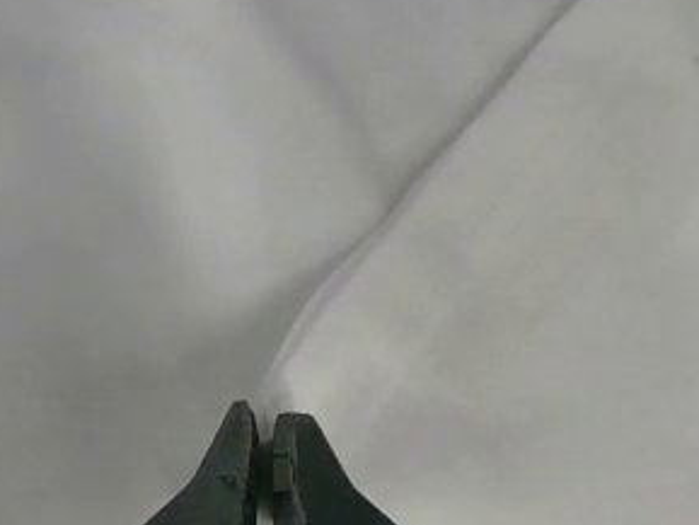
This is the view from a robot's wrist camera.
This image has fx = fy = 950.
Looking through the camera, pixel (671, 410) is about 215 mm away.
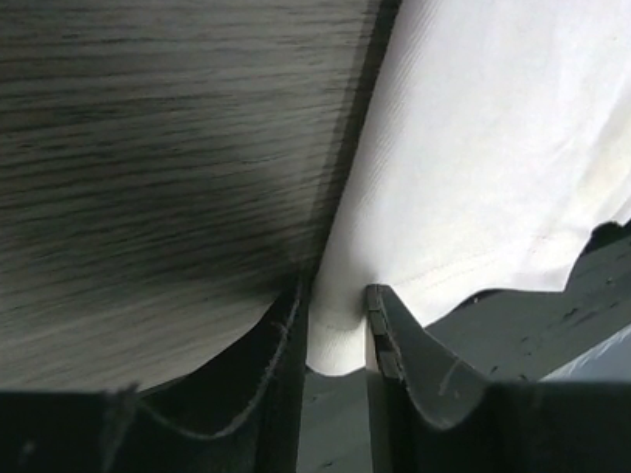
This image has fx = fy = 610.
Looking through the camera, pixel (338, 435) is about 223 mm away.
